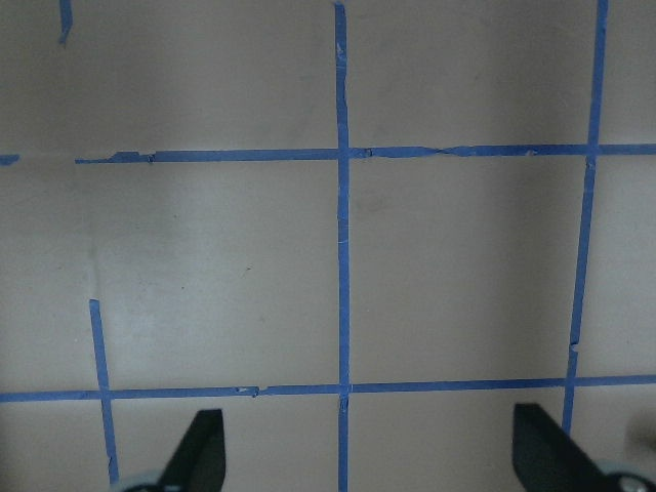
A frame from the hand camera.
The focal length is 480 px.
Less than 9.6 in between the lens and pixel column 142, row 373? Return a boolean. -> False
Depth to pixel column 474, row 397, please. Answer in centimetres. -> 50.4 cm
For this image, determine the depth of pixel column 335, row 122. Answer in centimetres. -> 44.7 cm
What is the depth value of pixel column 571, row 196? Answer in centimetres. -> 46.6 cm
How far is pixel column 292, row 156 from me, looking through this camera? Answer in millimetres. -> 452 mm
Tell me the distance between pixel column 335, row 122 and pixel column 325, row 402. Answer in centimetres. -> 28.6 cm
